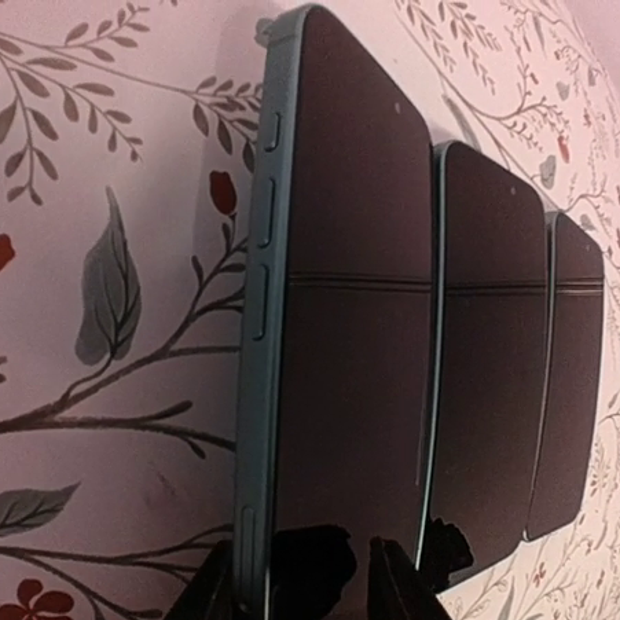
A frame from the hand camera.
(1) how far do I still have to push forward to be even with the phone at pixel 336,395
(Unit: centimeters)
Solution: 1.7
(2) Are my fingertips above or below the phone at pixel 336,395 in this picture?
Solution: below
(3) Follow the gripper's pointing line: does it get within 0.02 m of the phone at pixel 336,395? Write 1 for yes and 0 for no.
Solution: 0
